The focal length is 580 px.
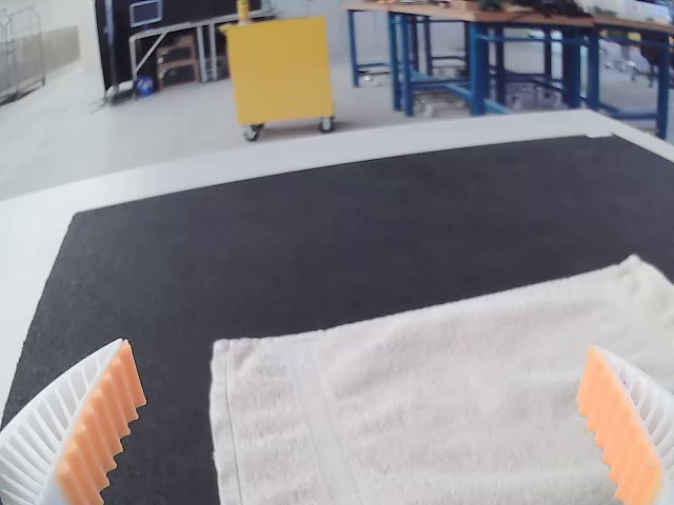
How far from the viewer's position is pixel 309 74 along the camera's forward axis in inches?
136.64

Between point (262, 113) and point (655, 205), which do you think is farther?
point (262, 113)

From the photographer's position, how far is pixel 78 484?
3.40 inches

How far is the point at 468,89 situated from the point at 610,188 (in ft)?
11.00

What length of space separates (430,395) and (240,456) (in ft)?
0.47

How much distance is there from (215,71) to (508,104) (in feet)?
11.92

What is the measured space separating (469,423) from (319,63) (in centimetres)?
337.5

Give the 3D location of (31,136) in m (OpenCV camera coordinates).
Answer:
(-3.348, -1.278, 4.804)

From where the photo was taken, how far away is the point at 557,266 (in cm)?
56.6

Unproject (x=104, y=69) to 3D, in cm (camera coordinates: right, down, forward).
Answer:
(-304.3, -227.4, 585.6)

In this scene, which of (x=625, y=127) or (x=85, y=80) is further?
(x=85, y=80)

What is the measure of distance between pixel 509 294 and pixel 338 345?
0.556ft

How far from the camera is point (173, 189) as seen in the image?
0.85 metres

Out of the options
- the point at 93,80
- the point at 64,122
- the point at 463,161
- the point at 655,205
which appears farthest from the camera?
the point at 93,80

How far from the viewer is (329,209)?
73.2 centimetres

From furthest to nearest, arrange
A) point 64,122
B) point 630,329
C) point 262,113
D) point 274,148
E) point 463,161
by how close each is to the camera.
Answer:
1. point 64,122
2. point 262,113
3. point 274,148
4. point 463,161
5. point 630,329

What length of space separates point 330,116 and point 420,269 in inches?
126.28

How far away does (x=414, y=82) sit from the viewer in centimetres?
412.0

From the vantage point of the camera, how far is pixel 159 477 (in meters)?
0.34

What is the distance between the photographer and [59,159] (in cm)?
382.7

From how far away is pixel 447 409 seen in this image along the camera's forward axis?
0.39 m

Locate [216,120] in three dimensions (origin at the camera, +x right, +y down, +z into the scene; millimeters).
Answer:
(-1143, -1110, 4291)

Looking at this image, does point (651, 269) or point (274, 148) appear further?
point (274, 148)
